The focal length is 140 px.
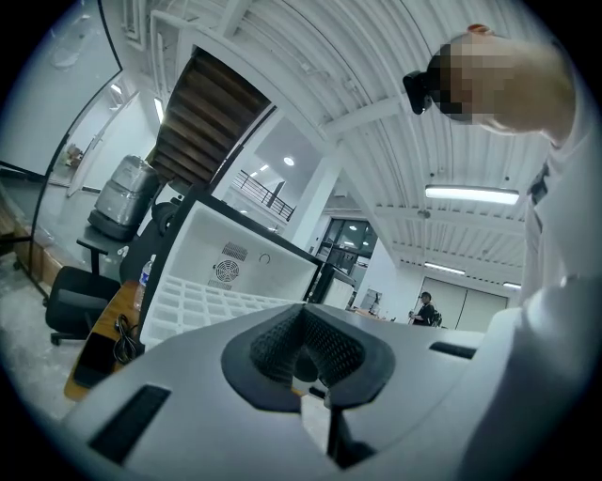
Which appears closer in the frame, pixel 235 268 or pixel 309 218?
pixel 235 268

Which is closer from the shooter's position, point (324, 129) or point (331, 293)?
point (331, 293)

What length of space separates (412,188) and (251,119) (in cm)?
262.4

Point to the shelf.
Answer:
(203, 305)

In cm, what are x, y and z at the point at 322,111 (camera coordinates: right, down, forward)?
(26.0, -159.0, 140.3)

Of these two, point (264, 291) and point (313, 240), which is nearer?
point (264, 291)

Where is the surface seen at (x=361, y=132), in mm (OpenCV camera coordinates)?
(766, -1348, 1474)

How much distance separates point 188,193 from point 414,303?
634.3 centimetres

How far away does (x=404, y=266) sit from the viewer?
466.2 cm

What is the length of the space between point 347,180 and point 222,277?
2.24m

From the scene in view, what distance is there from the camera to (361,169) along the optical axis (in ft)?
6.86

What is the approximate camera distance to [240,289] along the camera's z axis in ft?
1.66

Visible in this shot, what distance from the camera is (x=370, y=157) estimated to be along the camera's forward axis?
5.856 feet

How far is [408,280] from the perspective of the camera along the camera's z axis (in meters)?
4.45

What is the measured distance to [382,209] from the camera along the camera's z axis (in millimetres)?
2705

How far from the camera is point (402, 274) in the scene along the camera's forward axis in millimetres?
4622

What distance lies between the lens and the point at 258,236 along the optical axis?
1.003 ft

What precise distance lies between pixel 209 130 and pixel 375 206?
3.32m
